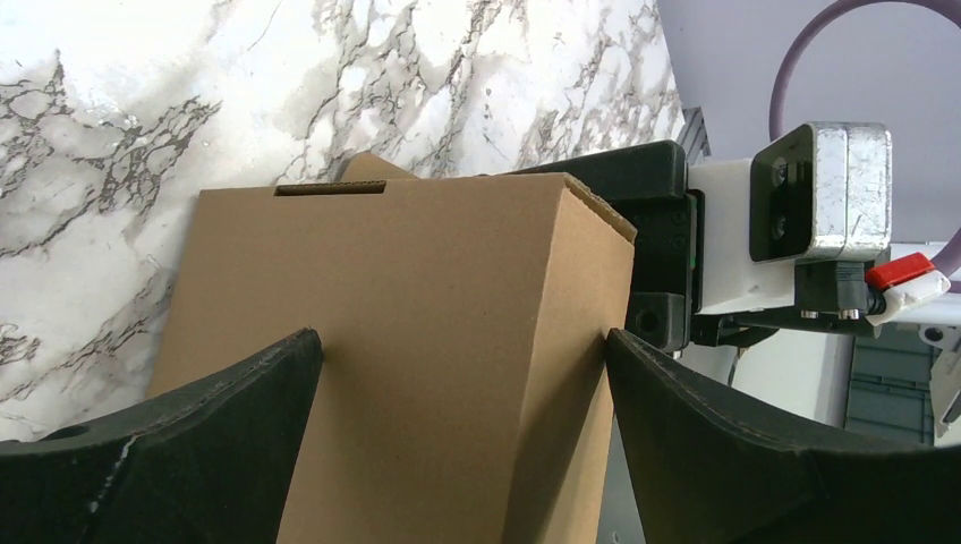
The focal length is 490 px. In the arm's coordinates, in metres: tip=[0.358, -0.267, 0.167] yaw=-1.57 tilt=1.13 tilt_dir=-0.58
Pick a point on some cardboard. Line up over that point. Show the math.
Cardboard: pixel (455, 278)
Going straight down, the gripper lands at: (461, 339)
Offset right in the picture ≈ -0.015 m
Offset up in the picture ≈ 0.019 m
Picture right, in the arm's axes = (cos(yaw), sin(yaw)) = (cos(-1.57), sin(-1.57)) = (0.001, -1.000)
Picture up, in the arm's axes = (-sin(yaw), cos(yaw)) = (1.000, 0.001)
Move = offset right * picture right + offset up * picture up = -0.015 * (0.001, -1.000) + 0.019 * (1.000, 0.001) = (0.019, 0.015) m
New position = tip + move = (0.358, -0.267) + (0.019, 0.015) = (0.377, -0.252) m
Length of the move = sqrt(0.019^2 + 0.015^2) = 0.024 m
Already lined up (within 0.02 m)? 0.024 >= 0.02, so no
